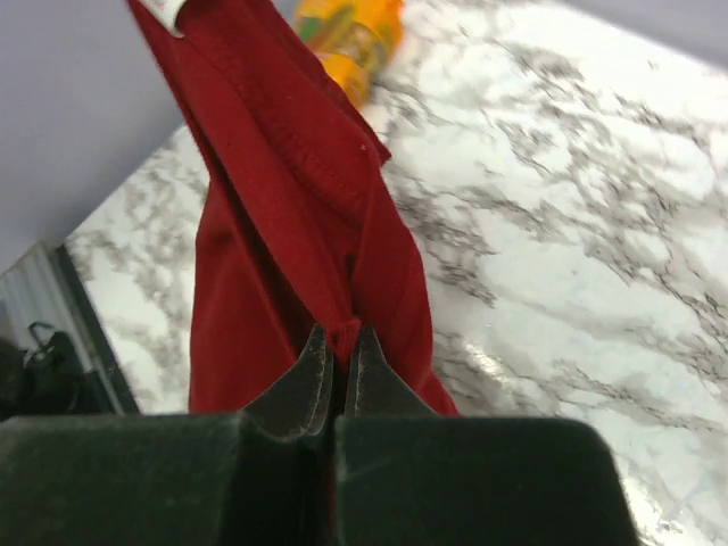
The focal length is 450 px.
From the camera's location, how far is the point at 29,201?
26.12 inches

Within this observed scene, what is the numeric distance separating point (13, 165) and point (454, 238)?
0.62m

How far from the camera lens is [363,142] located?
0.568ft

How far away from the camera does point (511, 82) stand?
519mm

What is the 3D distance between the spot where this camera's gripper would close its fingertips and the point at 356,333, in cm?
1.7

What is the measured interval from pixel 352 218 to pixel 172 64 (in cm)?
9.0

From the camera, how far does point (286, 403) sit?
0.272 ft

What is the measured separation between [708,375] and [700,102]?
27.0cm

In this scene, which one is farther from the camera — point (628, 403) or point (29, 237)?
point (29, 237)

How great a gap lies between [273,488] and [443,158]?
0.50 meters

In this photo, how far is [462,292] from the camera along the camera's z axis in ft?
1.47

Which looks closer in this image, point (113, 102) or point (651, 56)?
point (651, 56)

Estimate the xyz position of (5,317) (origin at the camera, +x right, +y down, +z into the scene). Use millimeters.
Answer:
(-557, 65, 678)

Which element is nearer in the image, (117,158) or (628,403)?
(628,403)

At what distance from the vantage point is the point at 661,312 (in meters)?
0.38

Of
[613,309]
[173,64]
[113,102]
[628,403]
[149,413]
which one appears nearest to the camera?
[173,64]

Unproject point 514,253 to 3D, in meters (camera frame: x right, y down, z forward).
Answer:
(0.147, -0.022, 0.445)

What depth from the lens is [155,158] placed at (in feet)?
2.27

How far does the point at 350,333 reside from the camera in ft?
0.43

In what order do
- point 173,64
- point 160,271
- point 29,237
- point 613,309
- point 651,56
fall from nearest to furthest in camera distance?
point 173,64
point 613,309
point 651,56
point 160,271
point 29,237

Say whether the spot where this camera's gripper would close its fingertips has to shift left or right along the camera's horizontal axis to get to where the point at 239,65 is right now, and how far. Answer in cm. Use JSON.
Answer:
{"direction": "left", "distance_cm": 4.1}

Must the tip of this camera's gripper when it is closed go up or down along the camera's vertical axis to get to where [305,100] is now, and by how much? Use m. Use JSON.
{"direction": "up", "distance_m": 0.087}

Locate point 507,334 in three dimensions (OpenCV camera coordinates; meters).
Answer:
(0.132, 0.056, 0.420)

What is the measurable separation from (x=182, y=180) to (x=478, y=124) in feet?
1.39

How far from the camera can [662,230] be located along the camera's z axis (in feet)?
1.33

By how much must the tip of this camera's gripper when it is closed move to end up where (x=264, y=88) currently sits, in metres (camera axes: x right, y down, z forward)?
(-0.032, -0.090, 0.018)

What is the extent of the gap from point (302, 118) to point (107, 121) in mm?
629
